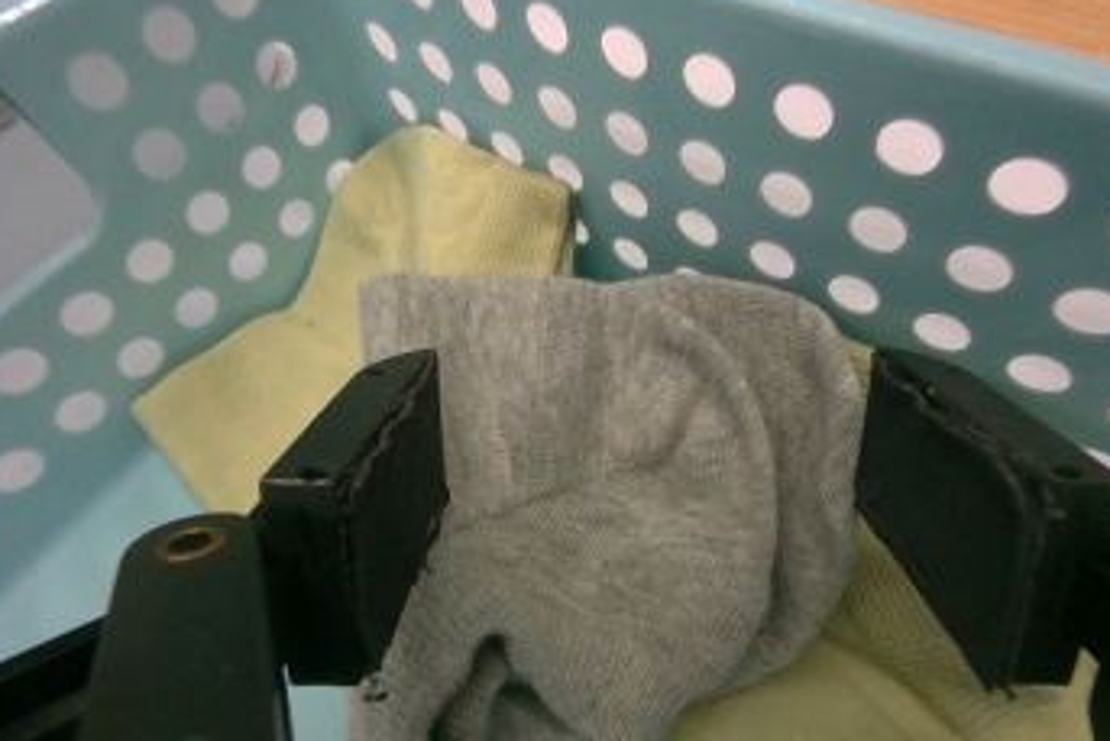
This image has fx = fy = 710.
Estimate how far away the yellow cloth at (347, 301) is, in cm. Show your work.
Real size ≈ 9.5 cm
Opposite edges: (156, 443), (523, 172)
Size in the image = √((523 - 156)² + (443 - 172)²) = 456 px
Distance from the camera = focal length × real size / size in the image = 710 × 9.5 / 456 = 14.8 cm
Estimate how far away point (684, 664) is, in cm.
10.0
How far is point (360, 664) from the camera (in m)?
0.068
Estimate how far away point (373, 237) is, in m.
0.163
